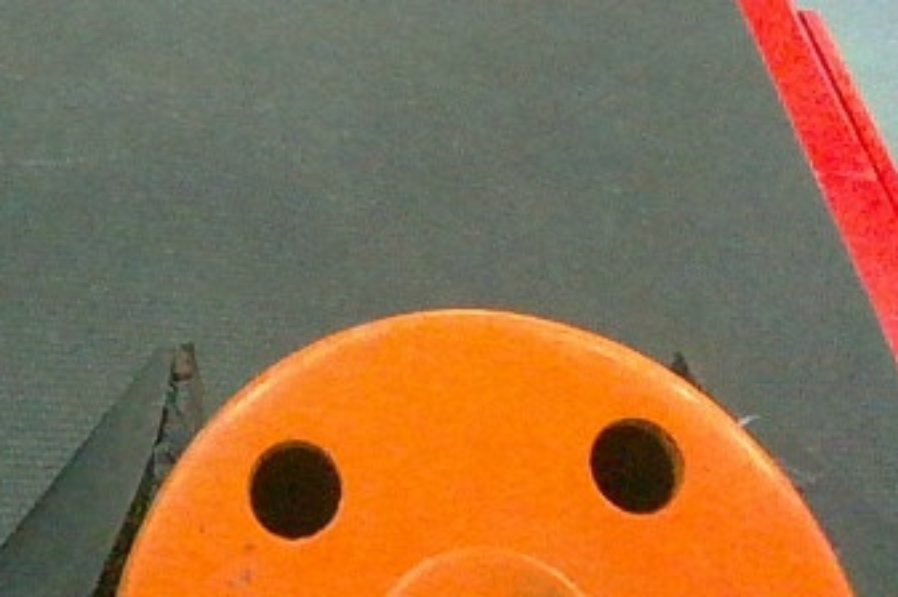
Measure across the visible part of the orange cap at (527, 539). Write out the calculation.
Physical size ≈ 4.3 cm
Endpoints: (137, 539), (824, 539)
Size in pixels = 824 − 137 = 687 px
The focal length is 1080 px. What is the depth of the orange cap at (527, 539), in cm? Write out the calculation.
Distance from the camera = focal length × physical size / size in pixels = 1080 × 4.3 / 687 = 6.8 cm
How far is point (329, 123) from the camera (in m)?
0.361
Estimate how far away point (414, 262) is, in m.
0.327
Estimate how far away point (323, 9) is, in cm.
40.3
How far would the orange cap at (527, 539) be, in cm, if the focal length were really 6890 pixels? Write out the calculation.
Distance from the camera = focal length × physical size / size in pixels = 6890 × 4.3 / 687 = 43.1 cm
